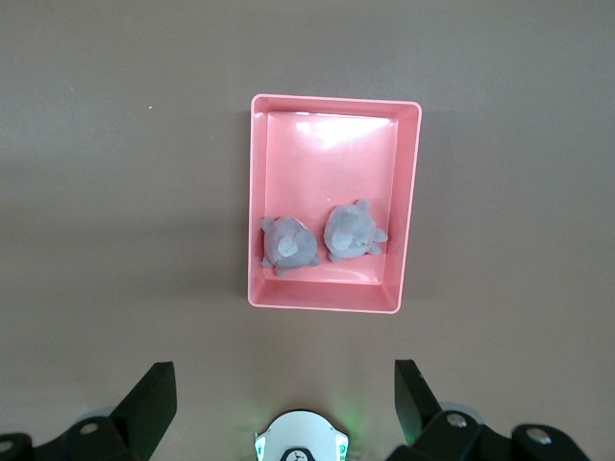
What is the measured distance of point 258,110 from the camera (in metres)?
0.559

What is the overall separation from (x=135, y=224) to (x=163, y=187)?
8.8 cm

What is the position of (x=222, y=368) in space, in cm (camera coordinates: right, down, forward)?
(-17.1, 26.8, 72.8)

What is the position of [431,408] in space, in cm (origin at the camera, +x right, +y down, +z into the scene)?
(3.8, 5.5, 11.4)

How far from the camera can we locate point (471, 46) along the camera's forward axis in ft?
1.933

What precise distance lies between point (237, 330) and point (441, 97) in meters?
0.551

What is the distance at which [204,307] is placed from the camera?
70.0 centimetres

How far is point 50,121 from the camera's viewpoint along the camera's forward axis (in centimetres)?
62.9

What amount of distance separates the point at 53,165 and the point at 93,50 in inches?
8.25

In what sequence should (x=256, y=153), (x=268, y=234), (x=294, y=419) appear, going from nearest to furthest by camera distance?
(x=256, y=153), (x=268, y=234), (x=294, y=419)

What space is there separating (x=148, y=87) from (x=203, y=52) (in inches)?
4.30

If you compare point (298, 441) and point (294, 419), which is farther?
point (294, 419)

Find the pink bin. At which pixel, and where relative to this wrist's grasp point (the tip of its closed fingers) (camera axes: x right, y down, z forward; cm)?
(327, 163), offset (4.1, -17.6, 47.3)

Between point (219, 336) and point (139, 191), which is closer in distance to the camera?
point (139, 191)

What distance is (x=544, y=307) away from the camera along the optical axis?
685mm

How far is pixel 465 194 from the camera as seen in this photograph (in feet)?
2.106

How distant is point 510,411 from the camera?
73.6cm

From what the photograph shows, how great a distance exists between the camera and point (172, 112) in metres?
0.622
